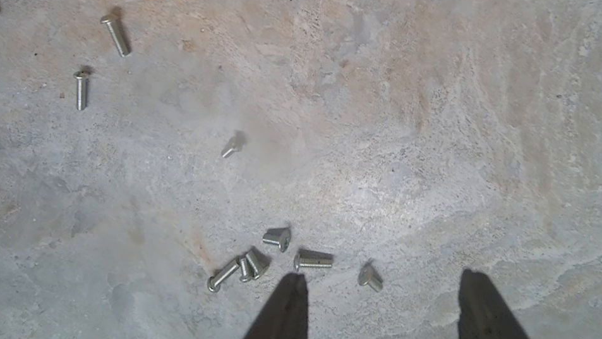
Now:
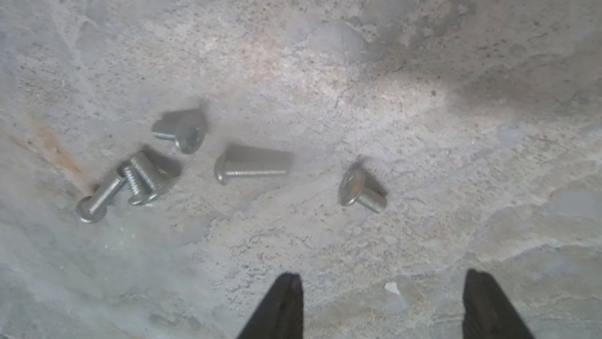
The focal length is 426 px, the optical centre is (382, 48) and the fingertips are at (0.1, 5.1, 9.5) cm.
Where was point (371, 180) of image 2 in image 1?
[375, 273]
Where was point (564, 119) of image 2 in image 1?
[472, 244]
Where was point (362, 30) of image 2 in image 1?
[377, 193]
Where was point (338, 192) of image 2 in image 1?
[357, 279]
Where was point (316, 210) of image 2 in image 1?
[342, 290]
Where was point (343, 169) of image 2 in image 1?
[360, 265]
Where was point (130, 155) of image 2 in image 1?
[244, 252]
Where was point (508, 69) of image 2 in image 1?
[445, 217]
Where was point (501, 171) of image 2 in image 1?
[442, 270]
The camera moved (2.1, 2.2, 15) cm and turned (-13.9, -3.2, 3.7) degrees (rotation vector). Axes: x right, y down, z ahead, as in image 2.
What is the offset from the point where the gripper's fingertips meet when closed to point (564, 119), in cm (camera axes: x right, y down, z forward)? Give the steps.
Match in image 1: (472, 244)
Lens distortion: small
Corrected for the turn = (472, 244) rotated by (13.9, 3.2, -3.7) degrees = (498, 125)
Disparity in x = 498 - 564 = -66 px
Pixels from centre = 498 - 382 = 116 px
Depth = (focal length * move right - pixels from centre * move ahead) / disparity = (426 * 2.1 - 116 * 15) / (-66) = (894.6 - 1740) / (-66) = -845.4 / (-66) = 12.8 cm
Right of the camera = (x - centre x) * depth / focal length = (564 - 382) * 12.8 / 426 = 5.5 cm
Down from the camera = (y - centre y) * depth / focal length = (119 - 48) * 12.8 / 426 = 2.1 cm
Offset = (right, down, depth) - fingertips = (5.5, 2.1, 12.8) - (0.1, 5.1, 9.5) = (5.4, -3.0, 3.3) cm
Between the fingers? no
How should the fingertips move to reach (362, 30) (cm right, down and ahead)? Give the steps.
Match in image 1: (377, 193)
Lens distortion: small, but non-square pixels can throw off triangulation
Estimated depth ~ 12.3 cm
Right of the camera = (x - centre x) * depth / focal length = (362 - 382) * 12.3 / 426 = -0.6 cm
Down from the camera = (y - centre y) * depth / focal length = (30 - 48) * 12.3 / 426 = -0.5 cm
Offset = (right, down, depth) - fingertips = (-0.6, -0.5, 12.3) - (0.1, 5.1, 9.5) = (-0.7, -5.6, 2.8) cm
Between the fingers? no
